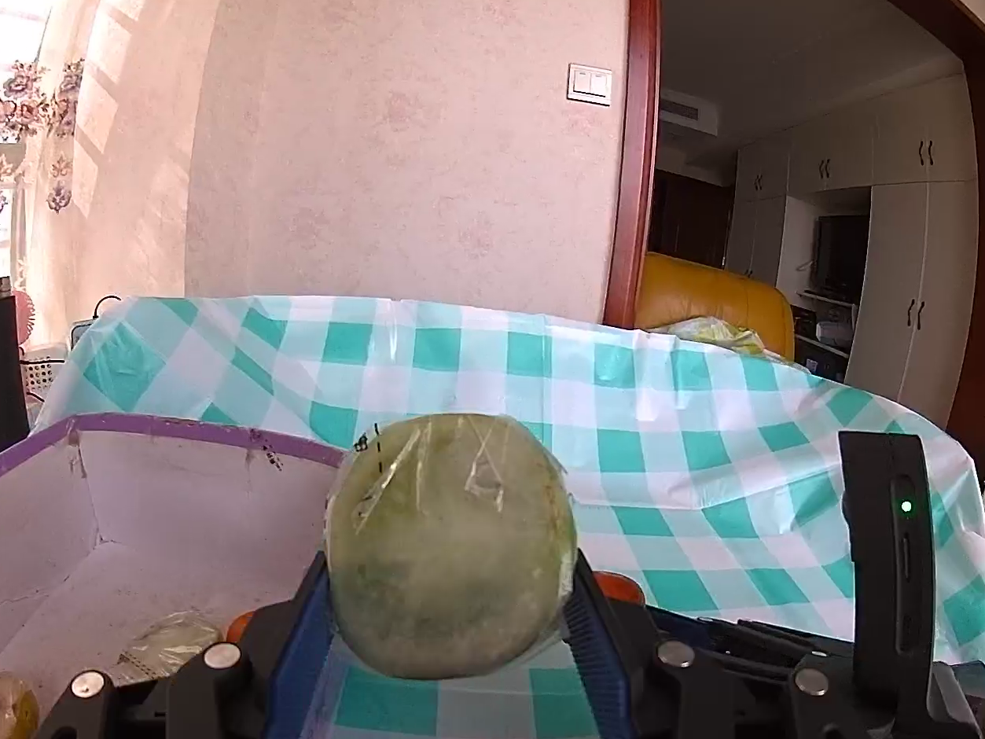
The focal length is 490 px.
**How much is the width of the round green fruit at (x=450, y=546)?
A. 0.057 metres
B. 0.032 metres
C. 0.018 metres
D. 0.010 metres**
A

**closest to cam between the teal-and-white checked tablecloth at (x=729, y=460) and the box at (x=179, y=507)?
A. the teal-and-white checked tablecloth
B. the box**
B

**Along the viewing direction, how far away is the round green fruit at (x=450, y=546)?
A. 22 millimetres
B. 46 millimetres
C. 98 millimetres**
C

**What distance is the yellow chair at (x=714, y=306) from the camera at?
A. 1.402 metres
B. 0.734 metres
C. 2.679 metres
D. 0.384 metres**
A

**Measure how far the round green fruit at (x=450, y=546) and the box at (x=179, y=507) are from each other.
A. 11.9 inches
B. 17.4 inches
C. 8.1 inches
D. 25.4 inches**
A

